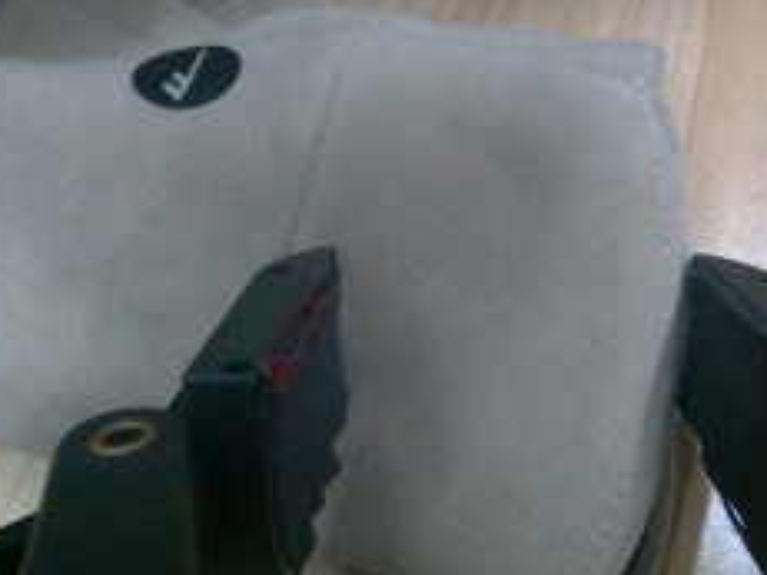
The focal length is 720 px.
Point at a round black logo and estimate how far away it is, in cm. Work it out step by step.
Pixel: (187, 78)
Edge pixels: (134, 78), (234, 78)
Apparent size = 234 - 134 = 100 px
Actual size ≈ 1.7 cm
Depth = focal length × actual size / apparent size = 720 × 1.7 / 100 = 12.2 cm
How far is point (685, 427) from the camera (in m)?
0.10
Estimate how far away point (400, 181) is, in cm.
11.0
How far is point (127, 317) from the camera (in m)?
0.11
